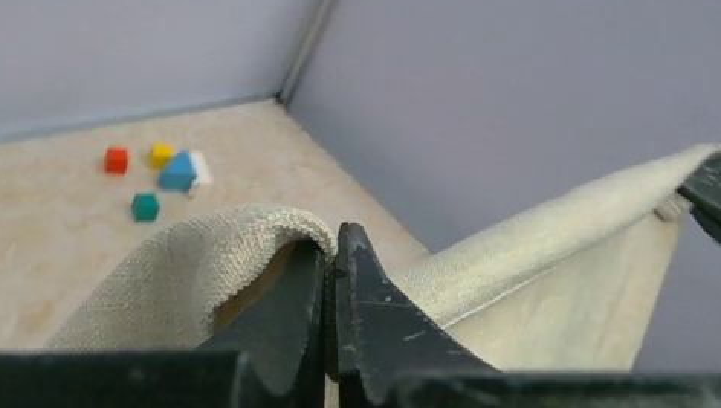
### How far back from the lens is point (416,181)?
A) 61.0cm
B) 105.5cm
B

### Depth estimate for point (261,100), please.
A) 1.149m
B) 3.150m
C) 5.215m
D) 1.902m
A

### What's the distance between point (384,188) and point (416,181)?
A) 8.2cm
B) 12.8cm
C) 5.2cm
C

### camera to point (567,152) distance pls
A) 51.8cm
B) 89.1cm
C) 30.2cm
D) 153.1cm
B

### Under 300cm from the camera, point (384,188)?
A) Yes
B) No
A

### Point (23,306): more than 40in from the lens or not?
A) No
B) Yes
A

